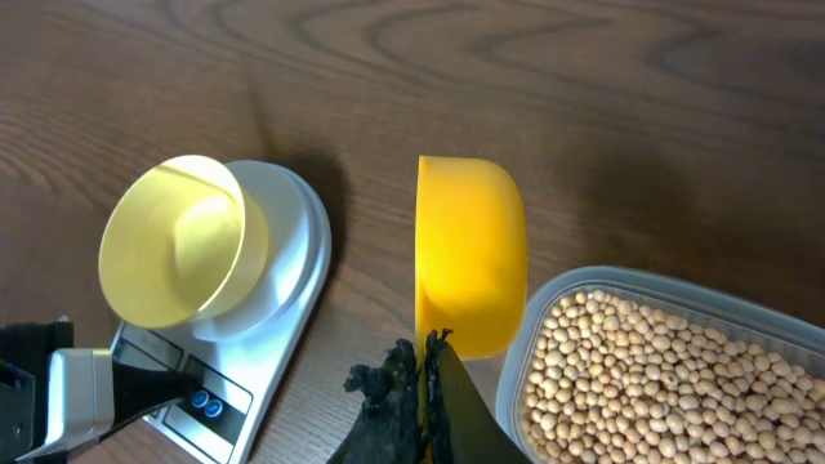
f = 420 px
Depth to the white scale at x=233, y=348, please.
about 307 millimetres
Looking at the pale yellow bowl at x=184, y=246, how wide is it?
about 116 millimetres
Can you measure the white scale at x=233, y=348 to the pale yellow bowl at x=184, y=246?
about 89 millimetres
